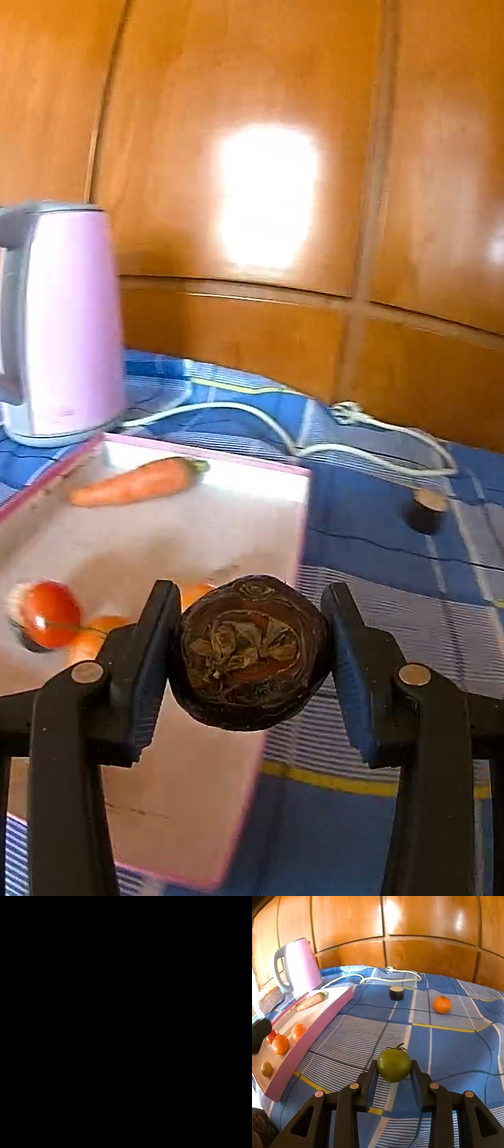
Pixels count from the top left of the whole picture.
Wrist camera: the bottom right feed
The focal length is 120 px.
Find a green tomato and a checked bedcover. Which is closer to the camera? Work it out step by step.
Green tomato: at (394, 1065), depth ≈ 10.1 cm
Checked bedcover: at (464, 1051), depth ≈ 16.3 cm
Comparison: 10.1 < 16.3
Answer: green tomato
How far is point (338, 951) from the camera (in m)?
0.427
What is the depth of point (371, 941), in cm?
38.8
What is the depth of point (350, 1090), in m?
0.072
